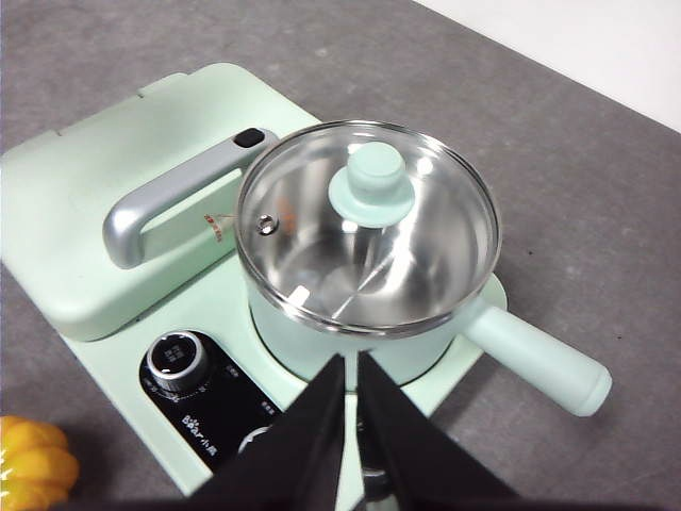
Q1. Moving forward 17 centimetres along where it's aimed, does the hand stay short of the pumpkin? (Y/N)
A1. N

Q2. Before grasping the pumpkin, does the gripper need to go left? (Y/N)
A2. Y

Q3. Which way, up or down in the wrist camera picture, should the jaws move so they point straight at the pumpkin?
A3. Down

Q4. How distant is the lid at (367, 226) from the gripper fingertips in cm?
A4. 14.2 centimetres

